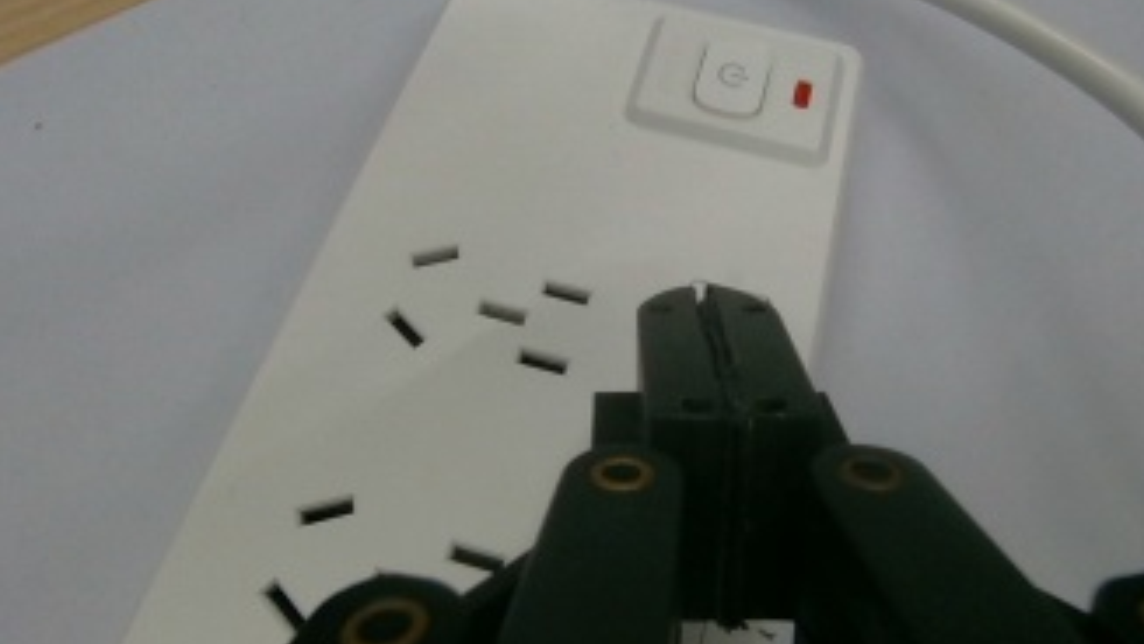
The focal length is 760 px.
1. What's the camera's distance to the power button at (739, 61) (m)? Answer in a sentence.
The power button at (739, 61) sits 0.146 m from the camera.
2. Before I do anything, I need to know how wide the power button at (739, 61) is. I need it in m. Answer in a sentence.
The power button at (739, 61) has a width of 0.013 m.
